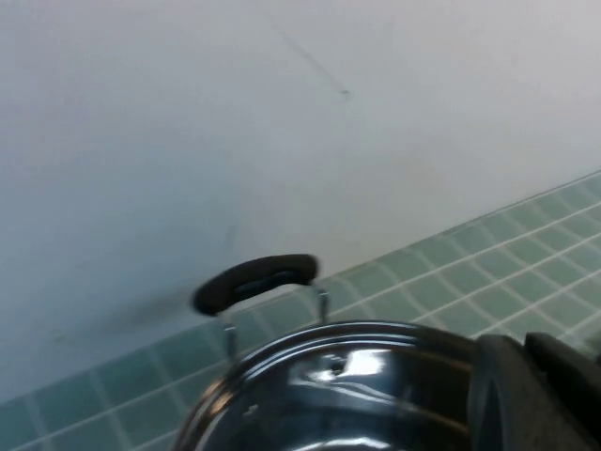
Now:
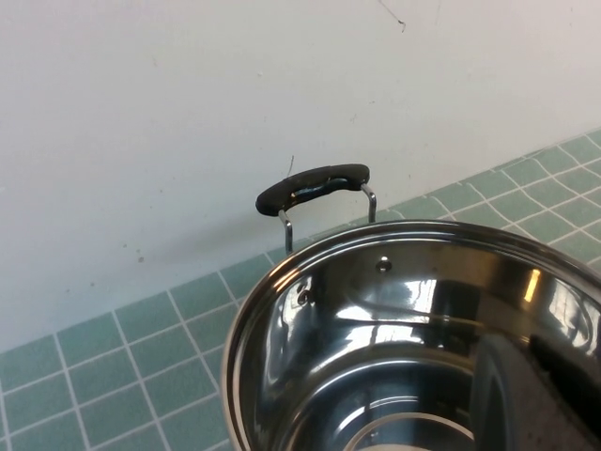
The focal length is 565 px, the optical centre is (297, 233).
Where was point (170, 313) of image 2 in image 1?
[93, 399]
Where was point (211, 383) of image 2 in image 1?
out of view
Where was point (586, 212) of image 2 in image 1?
[536, 287]
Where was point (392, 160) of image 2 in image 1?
[342, 229]
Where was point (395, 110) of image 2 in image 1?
[345, 181]
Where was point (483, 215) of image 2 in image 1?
[434, 286]
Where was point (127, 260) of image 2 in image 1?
[46, 341]
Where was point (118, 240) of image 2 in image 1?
[36, 320]
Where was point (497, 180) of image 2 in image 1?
[445, 247]
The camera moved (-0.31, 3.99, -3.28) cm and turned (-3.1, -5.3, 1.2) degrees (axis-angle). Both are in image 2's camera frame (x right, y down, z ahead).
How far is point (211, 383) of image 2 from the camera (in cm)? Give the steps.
In image 1: out of view, so can't triangulate
Depth by eye ≈ 46.3 cm
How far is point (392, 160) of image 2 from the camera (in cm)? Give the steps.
In image 1: (342, 229)
Lens distortion: small
Corrected for the turn = (342, 229) rotated by (3.1, 5.3, -1.2) degrees = (395, 197)
Parallax in y = 197 - 160 = 37 px
Pixels from centre = 197 - 233 = -36 px
Depth = (focal length * move down - pixels from centre * move ahead) / parallax = (565 * 3.99 - (-36) * (-3.28)) / 37 = (2254.35 - 118.08) / 37 = 2136.27 / 37 = 57.7 cm
